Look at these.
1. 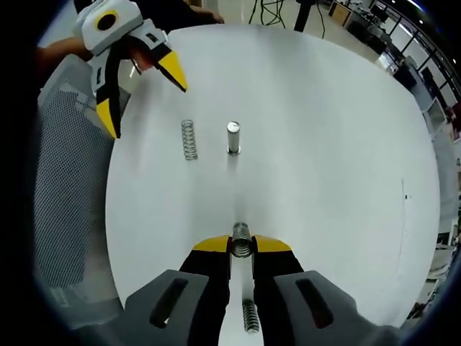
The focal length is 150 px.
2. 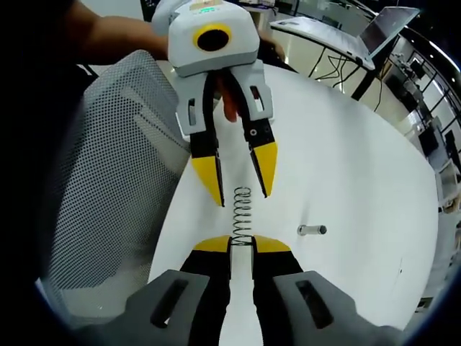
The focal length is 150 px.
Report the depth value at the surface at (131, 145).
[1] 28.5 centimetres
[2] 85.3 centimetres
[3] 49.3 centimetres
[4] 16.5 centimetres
4
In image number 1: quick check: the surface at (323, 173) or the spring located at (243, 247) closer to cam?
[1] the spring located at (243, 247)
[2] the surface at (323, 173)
1
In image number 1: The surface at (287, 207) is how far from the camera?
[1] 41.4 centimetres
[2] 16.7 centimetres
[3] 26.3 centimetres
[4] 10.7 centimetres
2
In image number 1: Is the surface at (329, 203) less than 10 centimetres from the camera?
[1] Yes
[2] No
2
